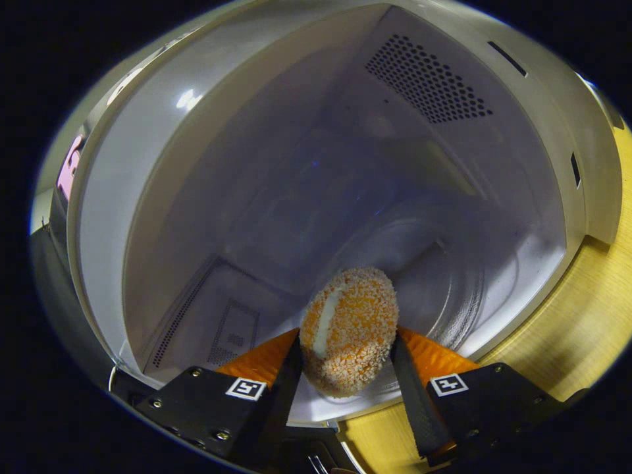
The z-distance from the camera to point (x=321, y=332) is 103 mm.
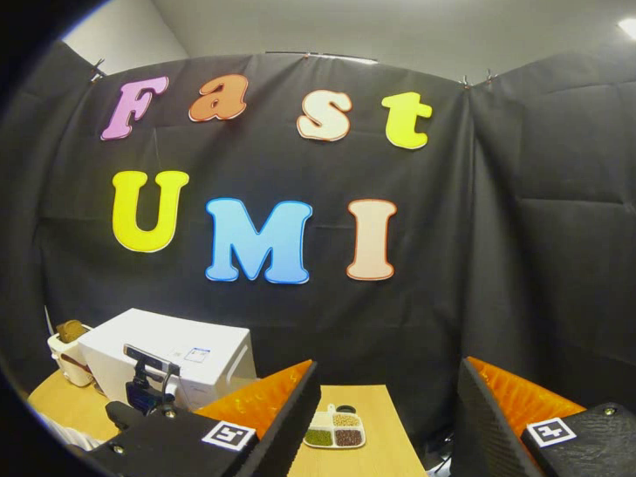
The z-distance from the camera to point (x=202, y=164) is 844 mm.
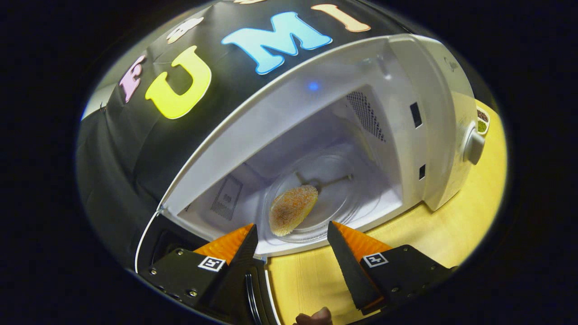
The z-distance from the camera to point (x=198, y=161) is 95 mm.
